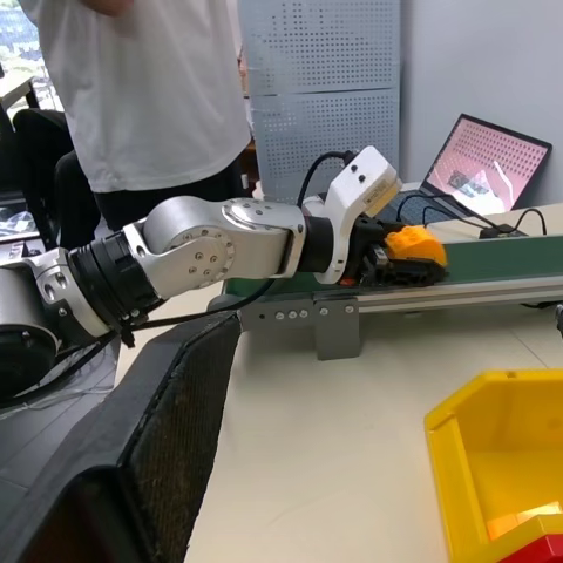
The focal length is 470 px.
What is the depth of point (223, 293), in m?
0.432
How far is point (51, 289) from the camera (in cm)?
30.0
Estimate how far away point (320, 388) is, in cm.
41.5
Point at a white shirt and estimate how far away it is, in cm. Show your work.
Pixel: (160, 82)
Opposite edges: (59, 98), (239, 75)
Size in pixels = √((239 - 59)² + (98 - 75)²) = 181 px
True size ≈ 34.0 cm
Distance = focal length · true size / size in pixels = 470 · 34.0 / 181 = 88.3 cm
